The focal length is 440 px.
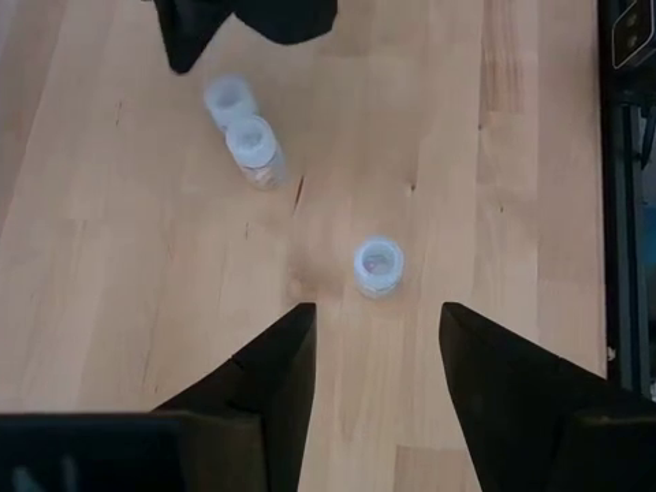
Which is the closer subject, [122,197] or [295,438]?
[295,438]

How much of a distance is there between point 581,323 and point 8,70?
521mm

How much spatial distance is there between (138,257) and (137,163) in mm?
80

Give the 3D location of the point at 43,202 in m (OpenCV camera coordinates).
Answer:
(-0.234, -0.035, 0.365)

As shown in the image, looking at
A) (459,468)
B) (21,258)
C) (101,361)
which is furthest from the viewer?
(21,258)

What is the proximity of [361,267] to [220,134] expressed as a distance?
0.178m

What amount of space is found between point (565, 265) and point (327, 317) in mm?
183

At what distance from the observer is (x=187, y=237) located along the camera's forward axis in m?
0.350

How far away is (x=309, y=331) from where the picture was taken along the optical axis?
9.1 cm

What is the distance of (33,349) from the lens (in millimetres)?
337

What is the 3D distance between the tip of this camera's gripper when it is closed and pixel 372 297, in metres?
0.224

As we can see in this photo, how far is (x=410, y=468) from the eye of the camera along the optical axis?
302mm

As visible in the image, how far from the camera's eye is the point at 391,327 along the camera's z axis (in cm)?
32.5

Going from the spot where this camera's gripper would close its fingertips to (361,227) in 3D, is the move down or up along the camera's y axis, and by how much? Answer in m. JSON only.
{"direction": "up", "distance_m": 0.034}

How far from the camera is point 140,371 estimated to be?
12.93 inches

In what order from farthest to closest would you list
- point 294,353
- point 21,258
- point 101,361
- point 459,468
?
1. point 21,258
2. point 101,361
3. point 459,468
4. point 294,353

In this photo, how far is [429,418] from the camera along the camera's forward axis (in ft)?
1.013

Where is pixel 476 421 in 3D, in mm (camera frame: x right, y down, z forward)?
(28, 34, 84)

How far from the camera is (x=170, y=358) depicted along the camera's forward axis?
329mm

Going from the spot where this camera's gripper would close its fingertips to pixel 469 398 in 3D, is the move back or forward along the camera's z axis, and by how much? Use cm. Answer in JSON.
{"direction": "back", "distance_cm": 2.3}

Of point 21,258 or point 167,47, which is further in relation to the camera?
point 21,258

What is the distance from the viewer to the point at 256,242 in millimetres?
346

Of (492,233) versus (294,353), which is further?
(492,233)

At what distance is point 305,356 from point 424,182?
11.19 inches

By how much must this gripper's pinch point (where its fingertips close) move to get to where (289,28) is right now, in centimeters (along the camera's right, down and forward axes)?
(-3.4, -14.1, 13.6)

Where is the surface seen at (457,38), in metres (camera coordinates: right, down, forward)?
(0.111, -0.177, 0.376)

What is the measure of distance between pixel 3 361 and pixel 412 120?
1.211 feet
